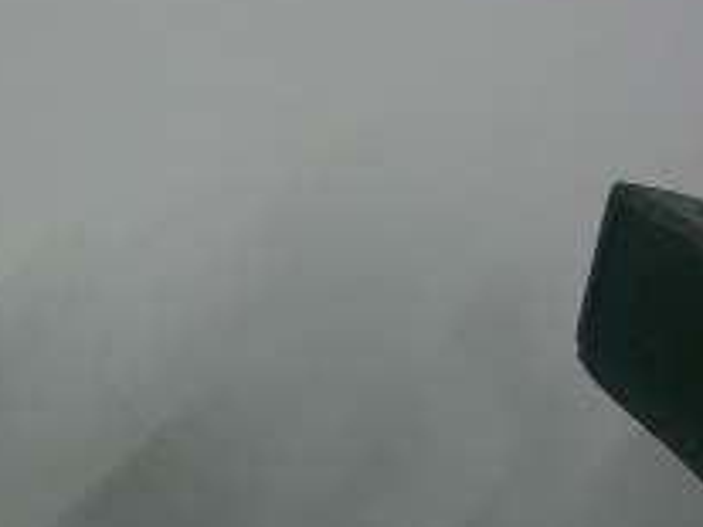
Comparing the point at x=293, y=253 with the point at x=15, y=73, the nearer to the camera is the point at x=293, y=253.
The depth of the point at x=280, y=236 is 14 cm.
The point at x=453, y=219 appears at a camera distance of 15 cm.
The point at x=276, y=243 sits 14 cm from the camera.
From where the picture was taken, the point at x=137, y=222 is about 14 cm away.
